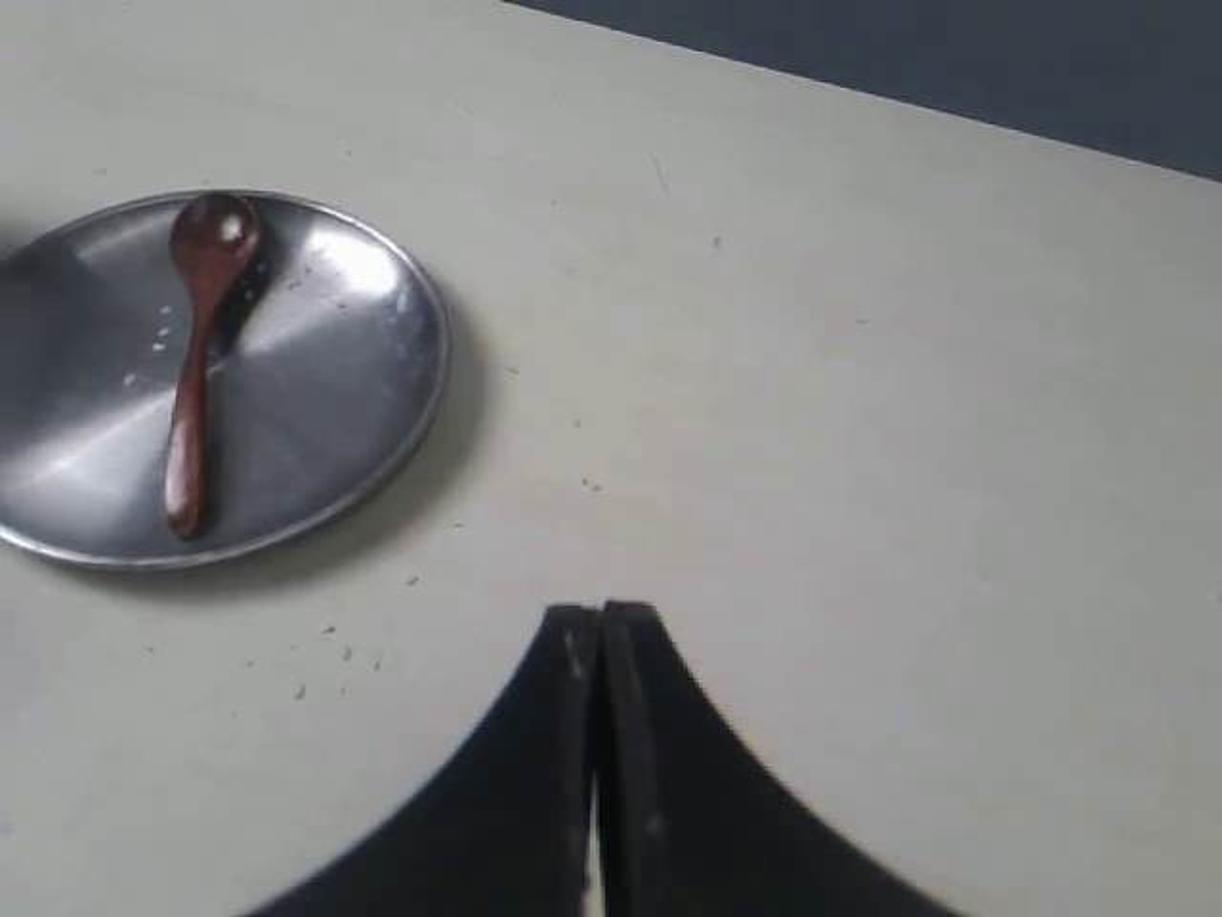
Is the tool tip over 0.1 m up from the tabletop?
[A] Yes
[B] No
[A] Yes
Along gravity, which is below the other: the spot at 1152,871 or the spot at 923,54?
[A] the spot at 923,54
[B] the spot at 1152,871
[B] the spot at 1152,871
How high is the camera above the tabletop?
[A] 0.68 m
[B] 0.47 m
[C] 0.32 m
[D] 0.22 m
[C] 0.32 m
